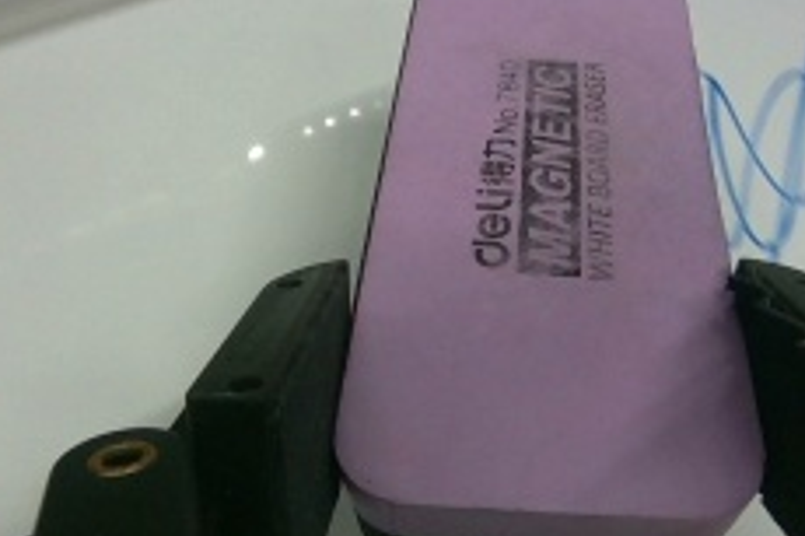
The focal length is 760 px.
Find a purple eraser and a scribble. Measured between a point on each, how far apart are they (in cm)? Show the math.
Purple eraser: at (547, 418), depth ≈ 8.4 cm
Scribble: at (796, 180), depth ≈ 18.7 cm
Offset across the image ≈ 8.3 cm
Depth offset = 18.7 − 8.4 = 10.3 cm
Straight-line distance = √(offset across the image² + depth offset²) = √(8.3² + 10.3²) = 13.2 cm
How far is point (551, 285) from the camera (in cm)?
9.3
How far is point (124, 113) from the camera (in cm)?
17.5
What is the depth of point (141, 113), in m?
0.175
